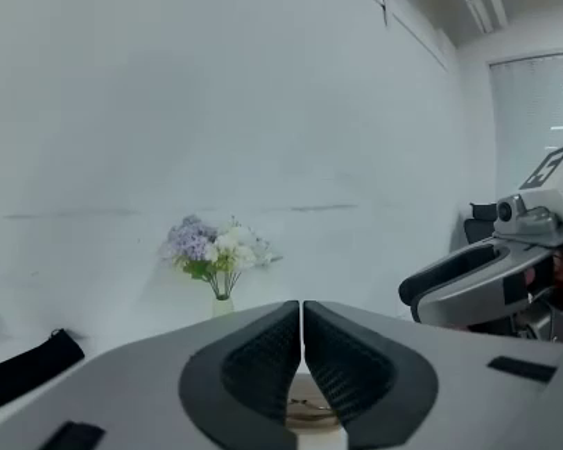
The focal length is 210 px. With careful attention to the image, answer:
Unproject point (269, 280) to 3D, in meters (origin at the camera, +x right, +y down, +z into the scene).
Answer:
(-0.035, 0.161, 0.604)

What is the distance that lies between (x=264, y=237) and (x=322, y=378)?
0.48 meters

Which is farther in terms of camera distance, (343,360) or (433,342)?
(343,360)

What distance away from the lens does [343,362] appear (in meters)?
0.08

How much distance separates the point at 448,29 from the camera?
1073 millimetres

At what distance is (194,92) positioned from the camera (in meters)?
0.42

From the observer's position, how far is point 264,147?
0.53 m

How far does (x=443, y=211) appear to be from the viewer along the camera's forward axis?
1.12 metres

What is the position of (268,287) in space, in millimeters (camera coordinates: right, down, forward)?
(-39, 182, 605)

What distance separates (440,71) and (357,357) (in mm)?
1799

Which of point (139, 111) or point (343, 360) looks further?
point (139, 111)

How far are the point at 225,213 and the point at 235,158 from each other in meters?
0.14

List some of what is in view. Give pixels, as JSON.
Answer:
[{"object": "case", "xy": [314, 402]}]

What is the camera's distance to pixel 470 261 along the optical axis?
5.77 inches

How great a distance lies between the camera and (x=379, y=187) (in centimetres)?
76.7

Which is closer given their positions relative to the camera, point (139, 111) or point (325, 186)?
point (139, 111)

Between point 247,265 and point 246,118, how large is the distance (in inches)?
14.55

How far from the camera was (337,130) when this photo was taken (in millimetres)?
629
